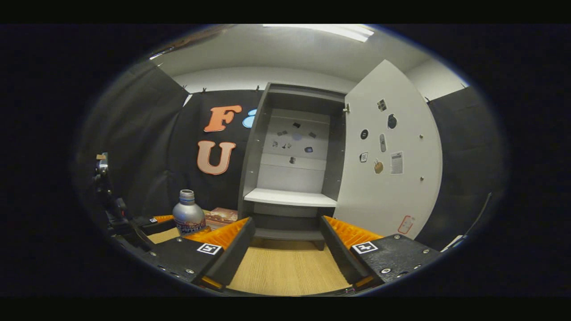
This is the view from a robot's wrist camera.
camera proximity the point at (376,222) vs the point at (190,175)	the point at (376,222)
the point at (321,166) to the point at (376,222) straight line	58.0 centimeters
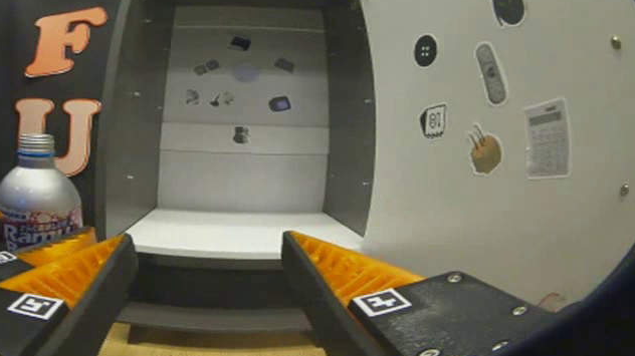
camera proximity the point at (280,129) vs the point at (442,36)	the point at (442,36)
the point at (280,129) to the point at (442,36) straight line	48.9 centimeters
